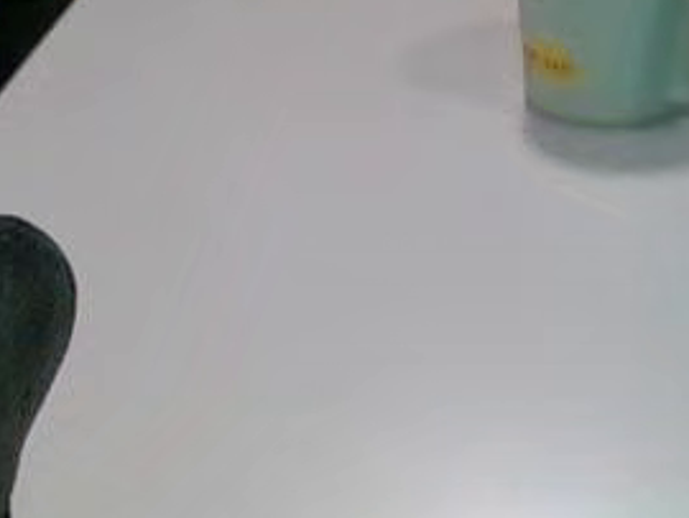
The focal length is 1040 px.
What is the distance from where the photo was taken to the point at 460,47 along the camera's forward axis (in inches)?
20.13

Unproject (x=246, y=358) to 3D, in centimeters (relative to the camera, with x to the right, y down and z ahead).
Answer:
(-3.3, 3.3, 34.7)

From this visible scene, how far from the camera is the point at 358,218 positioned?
40.6cm

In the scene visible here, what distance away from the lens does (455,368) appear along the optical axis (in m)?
0.329

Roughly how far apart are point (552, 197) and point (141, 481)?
0.611ft

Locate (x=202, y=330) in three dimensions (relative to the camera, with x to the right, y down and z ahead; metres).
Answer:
(-0.049, 0.025, 0.363)

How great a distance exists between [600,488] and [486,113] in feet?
0.703

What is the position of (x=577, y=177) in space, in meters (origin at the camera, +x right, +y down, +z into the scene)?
(0.090, -0.031, 0.406)

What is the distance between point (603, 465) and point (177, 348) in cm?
14.6

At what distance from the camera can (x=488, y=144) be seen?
17.13 inches

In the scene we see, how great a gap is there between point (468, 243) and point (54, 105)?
25.9 centimetres

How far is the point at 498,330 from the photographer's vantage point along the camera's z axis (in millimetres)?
341

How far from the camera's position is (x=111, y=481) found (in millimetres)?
310

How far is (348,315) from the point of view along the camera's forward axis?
0.359 meters

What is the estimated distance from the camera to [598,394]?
310mm

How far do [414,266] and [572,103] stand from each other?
107mm

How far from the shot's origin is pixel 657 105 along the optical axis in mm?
417
